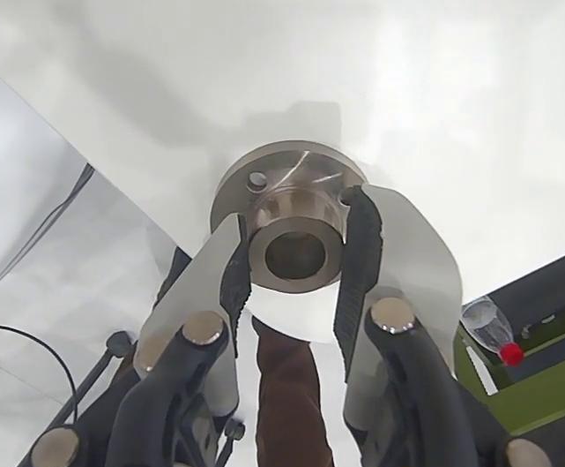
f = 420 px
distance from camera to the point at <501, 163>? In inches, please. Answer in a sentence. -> The camera is separated from the point at <501, 163> by 5.2 in.
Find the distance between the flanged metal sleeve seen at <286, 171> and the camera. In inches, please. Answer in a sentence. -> The camera depth at the flanged metal sleeve seen at <286, 171> is 5.0 in.
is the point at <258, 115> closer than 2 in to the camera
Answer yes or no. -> No
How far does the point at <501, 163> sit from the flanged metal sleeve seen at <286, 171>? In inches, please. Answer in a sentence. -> A string stretched from the flanged metal sleeve seen at <286, 171> to the point at <501, 163> would measure 2.8 in.
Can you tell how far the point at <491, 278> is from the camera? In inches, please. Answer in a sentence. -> Measured from the camera, the point at <491, 278> is 6.3 in away.
